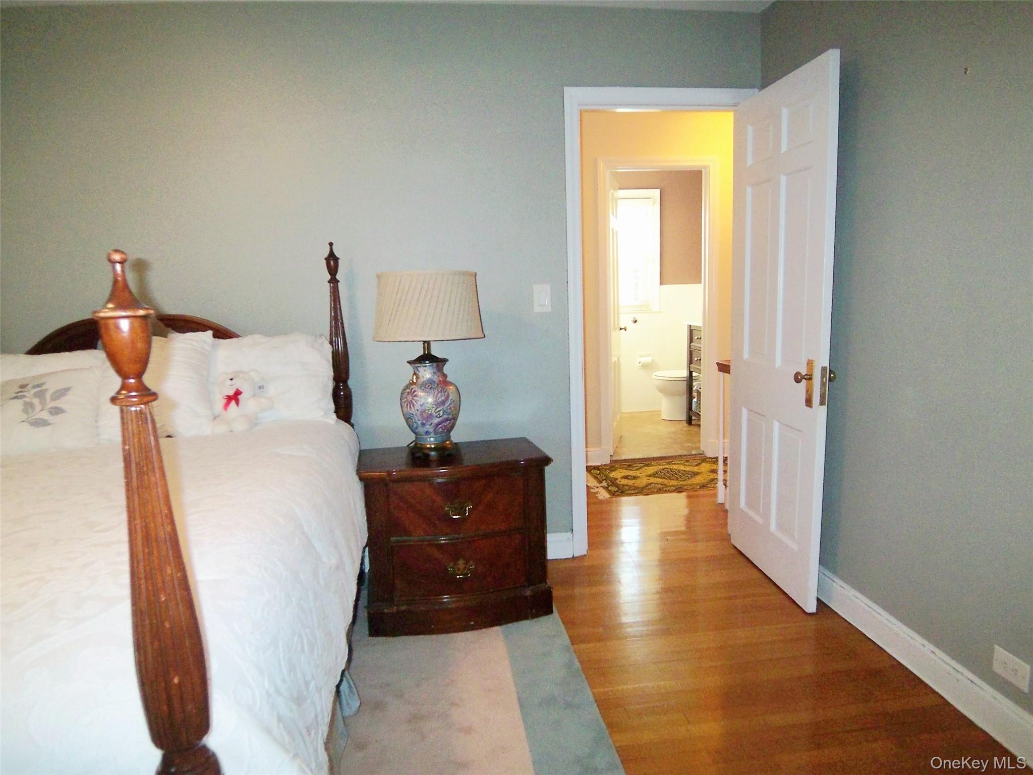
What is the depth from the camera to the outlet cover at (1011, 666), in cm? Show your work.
Opposite edges: (994, 645), (1028, 693)
Physical span across the line of sight ~ 15.4 cm
Span in the image = sqrt((1028 - 994)**2 + (693 - 645)**2) = 59 px
Focal length ~ 690 px
Depth = focal length * physical span / span in the image = 690 * 15.4 / 59 = 180.1 cm
